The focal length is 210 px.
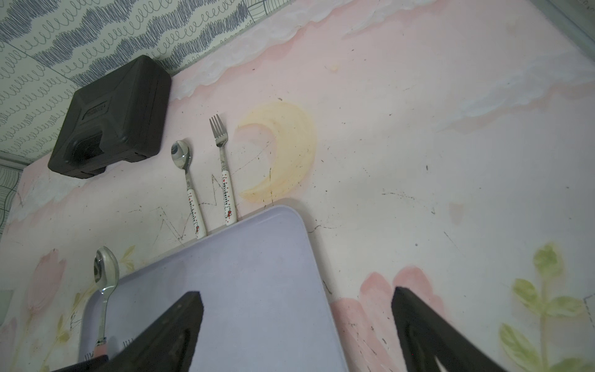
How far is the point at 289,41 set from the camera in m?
0.37

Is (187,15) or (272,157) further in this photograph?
(187,15)

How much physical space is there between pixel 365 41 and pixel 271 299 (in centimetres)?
35.4

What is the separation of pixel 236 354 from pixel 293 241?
0.13 m

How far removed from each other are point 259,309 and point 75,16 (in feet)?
1.81

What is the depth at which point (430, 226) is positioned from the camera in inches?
8.17

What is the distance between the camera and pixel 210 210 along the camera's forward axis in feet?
1.02

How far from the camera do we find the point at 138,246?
0.34 meters

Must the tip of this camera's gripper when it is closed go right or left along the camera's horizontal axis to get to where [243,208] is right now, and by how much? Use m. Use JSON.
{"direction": "left", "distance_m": 0.072}

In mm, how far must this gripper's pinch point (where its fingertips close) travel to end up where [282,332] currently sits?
164

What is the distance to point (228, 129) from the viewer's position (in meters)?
0.35

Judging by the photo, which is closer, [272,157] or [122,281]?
[272,157]

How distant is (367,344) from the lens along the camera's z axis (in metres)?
0.20

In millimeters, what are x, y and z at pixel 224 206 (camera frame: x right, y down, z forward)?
(-104, 32, 307)

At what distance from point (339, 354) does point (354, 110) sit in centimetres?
26.0

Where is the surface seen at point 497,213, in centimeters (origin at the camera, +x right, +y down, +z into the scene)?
(18.7, 2.7, 19.2)

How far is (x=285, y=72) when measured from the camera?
0.35 m

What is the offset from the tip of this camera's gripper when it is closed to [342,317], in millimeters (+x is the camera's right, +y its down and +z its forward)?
(47, 76, 114)

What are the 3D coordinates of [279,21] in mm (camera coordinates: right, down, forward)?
(-29, -288, 399)

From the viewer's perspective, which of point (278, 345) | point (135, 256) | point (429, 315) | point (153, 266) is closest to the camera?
point (429, 315)

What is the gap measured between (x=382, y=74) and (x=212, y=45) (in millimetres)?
382

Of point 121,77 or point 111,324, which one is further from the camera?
point 121,77

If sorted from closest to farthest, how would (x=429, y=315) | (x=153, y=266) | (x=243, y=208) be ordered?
(x=429, y=315) < (x=243, y=208) < (x=153, y=266)

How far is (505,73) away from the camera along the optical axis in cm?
22.8

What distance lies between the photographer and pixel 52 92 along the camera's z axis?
45.9 centimetres

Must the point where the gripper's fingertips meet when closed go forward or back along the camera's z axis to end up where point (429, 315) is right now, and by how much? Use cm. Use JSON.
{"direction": "back", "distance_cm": 2.0}

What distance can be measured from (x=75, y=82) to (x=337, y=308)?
661 mm
